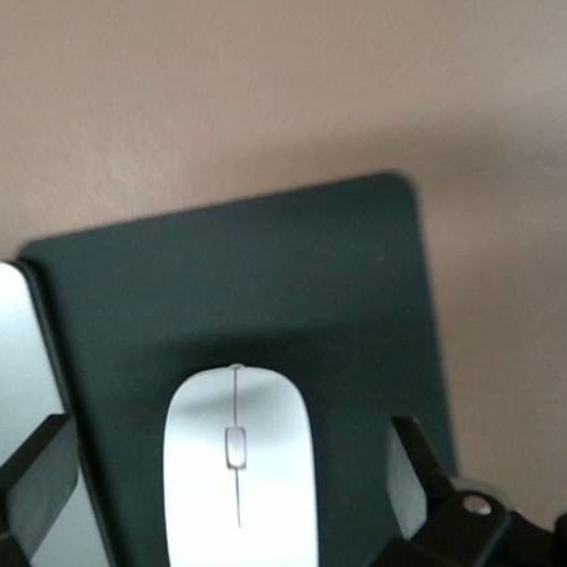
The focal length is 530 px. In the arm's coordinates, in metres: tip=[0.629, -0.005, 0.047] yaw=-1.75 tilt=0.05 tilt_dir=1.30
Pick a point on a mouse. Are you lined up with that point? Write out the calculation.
Mouse: at (237, 431)
Where the gripper would land: (241, 403)
Gap right in the image: about -0.001 m
Gap up in the image: about -0.010 m
Image right, in the arm's axes = (cos(yaw), sin(yaw)) = (cos(-1.75), sin(-1.75)) = (-0.178, -0.984)
Image up, in the arm's axes = (-sin(yaw), cos(yaw)) = (0.984, -0.178)
Move = gap right * image right + gap up * image up = -0.001 * (-0.178, -0.984) + (-0.010) * (0.984, -0.178) = (-0.010, 0.003) m
Target = tip + move = (0.629, -0.005) + (-0.010, 0.003) = (0.619, -0.002) m
Length of the move = sqrt((-0.010)^2 + 0.003^2) = 0.010 m
Lined up (within 0.02 m)? 0.010 < 0.02, so yes
